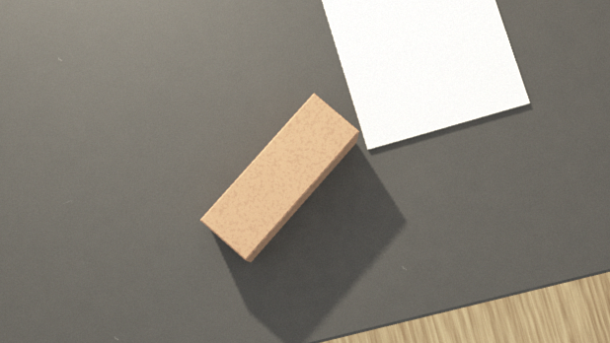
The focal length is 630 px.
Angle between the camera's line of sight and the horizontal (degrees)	80
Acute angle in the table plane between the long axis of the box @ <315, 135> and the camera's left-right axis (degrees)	49
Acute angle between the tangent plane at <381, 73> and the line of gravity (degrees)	90
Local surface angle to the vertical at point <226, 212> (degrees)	90
